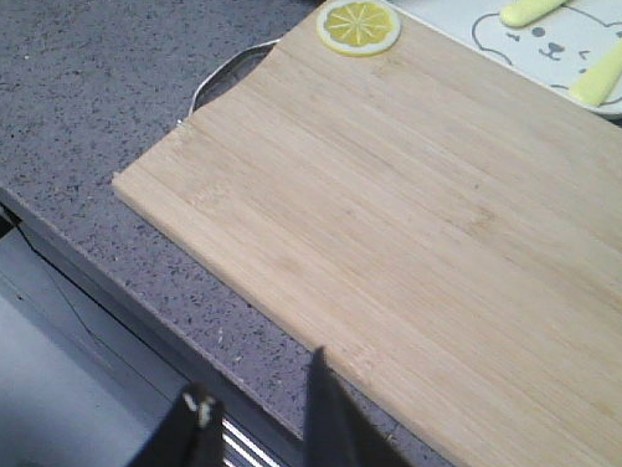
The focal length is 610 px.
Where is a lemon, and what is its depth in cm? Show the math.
Pixel: (359, 26)
Edge pixels: (317, 25), (399, 25)
Size in pixels = 399 - 317 = 82 px
Physical size ≈ 5.7 cm
Distance from the camera = focal length × physical size / size in pixels = 610 × 5.7 / 82 = 42.4 cm
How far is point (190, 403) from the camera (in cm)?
10.1
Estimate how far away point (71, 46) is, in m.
0.45
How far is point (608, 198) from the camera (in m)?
0.36
